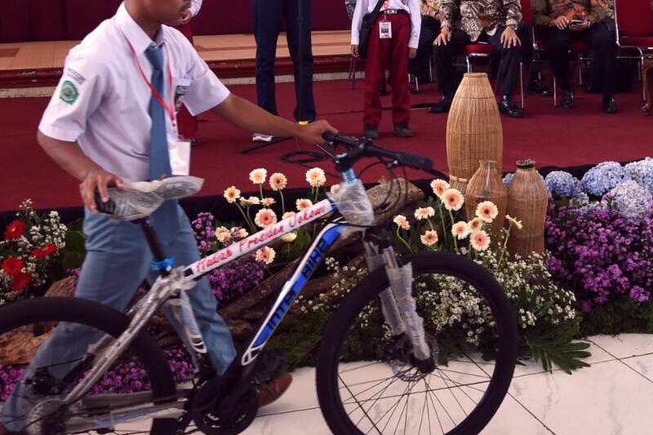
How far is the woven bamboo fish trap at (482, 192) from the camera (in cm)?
333.2
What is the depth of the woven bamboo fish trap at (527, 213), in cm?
335.7
